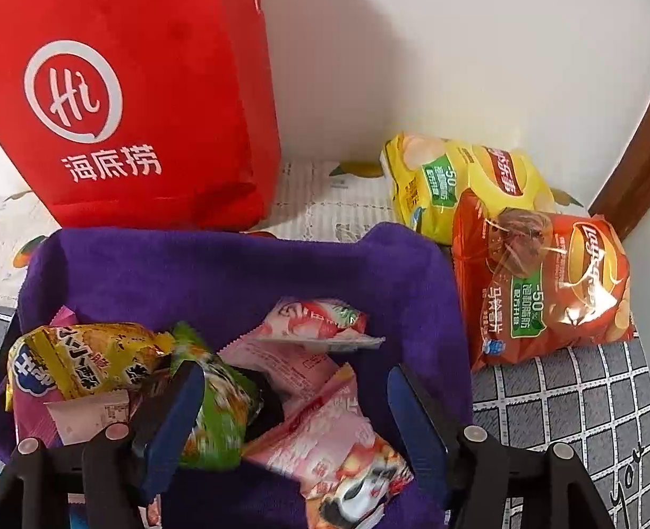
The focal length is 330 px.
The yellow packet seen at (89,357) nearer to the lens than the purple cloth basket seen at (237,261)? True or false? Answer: True
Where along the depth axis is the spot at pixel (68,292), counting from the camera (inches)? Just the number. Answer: 8.8
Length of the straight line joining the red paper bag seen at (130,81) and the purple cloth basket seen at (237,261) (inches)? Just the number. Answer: 5.6
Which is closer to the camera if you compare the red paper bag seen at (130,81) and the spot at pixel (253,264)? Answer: red paper bag seen at (130,81)
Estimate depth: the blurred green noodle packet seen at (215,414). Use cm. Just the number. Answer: 13.3
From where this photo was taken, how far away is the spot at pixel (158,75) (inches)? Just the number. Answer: 5.7
